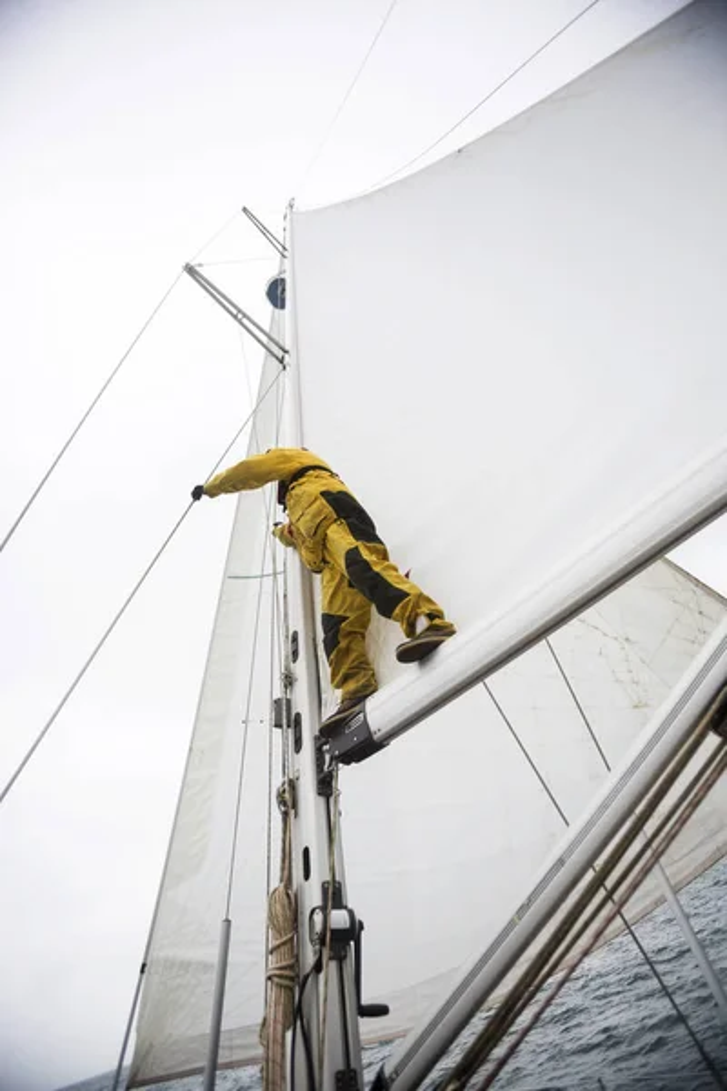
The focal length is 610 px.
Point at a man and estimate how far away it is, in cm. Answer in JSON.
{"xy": [338, 568], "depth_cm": 317.1}
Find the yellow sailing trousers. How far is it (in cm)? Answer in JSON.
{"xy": [355, 600], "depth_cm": 310.6}
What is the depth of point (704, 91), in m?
3.192
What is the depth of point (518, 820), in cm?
475.3
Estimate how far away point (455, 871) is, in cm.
469.4
